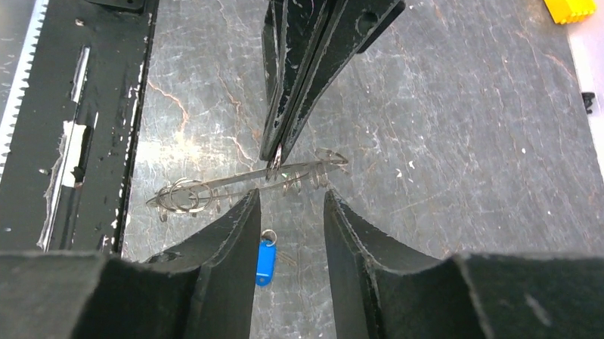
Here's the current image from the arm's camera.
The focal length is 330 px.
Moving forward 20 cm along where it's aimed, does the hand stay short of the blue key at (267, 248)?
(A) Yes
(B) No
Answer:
B
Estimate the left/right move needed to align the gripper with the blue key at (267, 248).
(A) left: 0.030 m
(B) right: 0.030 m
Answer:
A
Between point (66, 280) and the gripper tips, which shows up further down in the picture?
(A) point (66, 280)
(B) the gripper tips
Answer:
A
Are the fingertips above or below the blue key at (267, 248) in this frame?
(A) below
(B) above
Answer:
B
